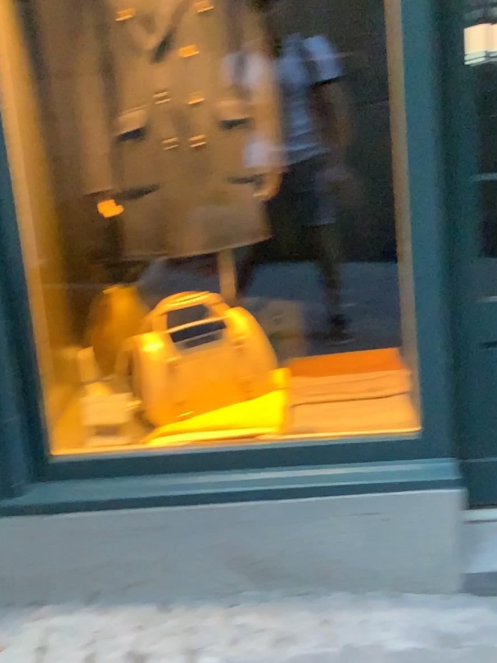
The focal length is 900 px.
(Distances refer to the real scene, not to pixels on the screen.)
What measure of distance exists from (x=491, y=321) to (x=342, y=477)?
1.90 ft

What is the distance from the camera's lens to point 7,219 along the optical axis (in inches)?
84.5

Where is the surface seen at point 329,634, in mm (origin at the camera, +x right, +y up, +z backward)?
(185, -688, -2083)

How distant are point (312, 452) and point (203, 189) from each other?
815mm

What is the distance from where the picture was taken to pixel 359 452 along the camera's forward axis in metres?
2.29

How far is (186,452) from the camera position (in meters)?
2.28

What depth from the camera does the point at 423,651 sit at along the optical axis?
2003mm

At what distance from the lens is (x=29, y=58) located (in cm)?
256

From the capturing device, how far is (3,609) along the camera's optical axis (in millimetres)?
2281

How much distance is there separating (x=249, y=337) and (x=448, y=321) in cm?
58

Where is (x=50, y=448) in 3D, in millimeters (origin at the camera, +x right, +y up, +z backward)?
(-544, -319, -2467)

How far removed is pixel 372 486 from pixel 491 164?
84 cm

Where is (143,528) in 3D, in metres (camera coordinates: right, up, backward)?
(-0.26, -0.49, -2.24)

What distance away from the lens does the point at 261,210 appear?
2.53 meters

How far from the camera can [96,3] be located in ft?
8.02

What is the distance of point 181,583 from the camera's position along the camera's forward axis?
2.26 meters
